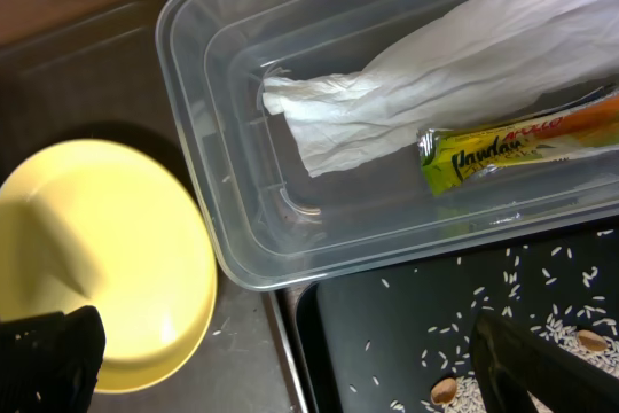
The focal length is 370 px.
fingertips to the white napkin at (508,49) along approach axis: 15.8 cm
the white napkin left or right of hand: right
the black tray at (352,311) separation from fingertips: 17.9 cm
the white napkin vertical alignment error from the gripper axis, hand camera: up: 6.4 cm
